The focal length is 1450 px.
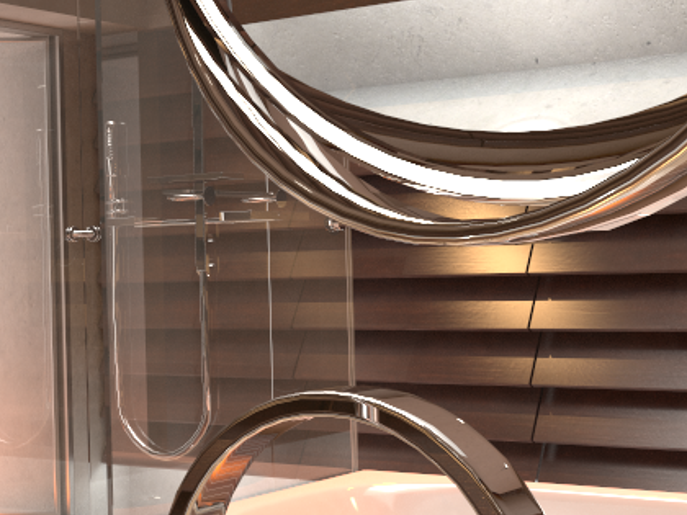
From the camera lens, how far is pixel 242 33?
34cm

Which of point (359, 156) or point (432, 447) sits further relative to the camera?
point (432, 447)

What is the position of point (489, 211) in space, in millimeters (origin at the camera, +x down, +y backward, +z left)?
(-159, -5067, -503)

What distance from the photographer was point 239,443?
0.54 meters

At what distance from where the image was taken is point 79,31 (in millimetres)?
4039

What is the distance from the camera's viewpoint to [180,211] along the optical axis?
3.02 meters

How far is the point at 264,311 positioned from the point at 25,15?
1.20 m

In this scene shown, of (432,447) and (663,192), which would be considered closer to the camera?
(663,192)

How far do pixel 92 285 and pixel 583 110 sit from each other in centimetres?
380

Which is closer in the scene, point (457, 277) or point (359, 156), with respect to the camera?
point (359, 156)

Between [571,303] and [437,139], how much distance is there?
15.4ft

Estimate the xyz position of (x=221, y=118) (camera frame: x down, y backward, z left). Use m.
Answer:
(-0.03, -0.33, 0.03)

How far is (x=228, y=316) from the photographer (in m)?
3.15

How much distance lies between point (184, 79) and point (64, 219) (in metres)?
1.08

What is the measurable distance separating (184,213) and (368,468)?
2530 mm

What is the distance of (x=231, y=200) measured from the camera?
3168mm

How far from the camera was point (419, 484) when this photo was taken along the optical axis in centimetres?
335

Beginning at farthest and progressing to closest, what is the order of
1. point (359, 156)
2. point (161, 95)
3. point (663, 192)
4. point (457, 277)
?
point (457, 277) > point (161, 95) > point (359, 156) > point (663, 192)

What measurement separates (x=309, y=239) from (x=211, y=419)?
55 cm

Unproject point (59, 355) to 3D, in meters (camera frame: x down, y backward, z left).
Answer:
(0.27, -3.95, 0.78)

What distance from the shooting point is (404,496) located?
3334 millimetres

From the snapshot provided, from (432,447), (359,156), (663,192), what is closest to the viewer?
(663,192)

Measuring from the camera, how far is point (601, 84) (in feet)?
0.98
